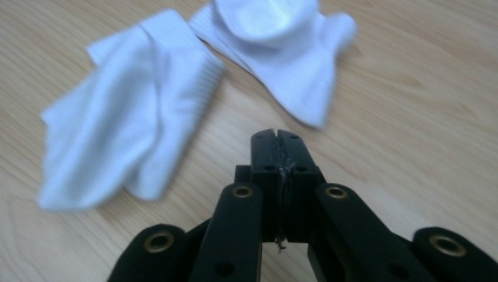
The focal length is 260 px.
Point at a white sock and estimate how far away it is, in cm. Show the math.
Location: (105, 121)
Opposite edges: (38, 201), (191, 34)
Apparent size = sqrt((191 - 38)^2 + (201 - 34)^2) = 226 px
True size ≈ 14.1 cm
Depth = focal length * true size / apparent size = 260 * 14.1 / 226 = 16.2 cm
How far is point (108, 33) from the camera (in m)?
0.192
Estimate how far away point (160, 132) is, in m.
0.155
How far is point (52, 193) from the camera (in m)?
0.132
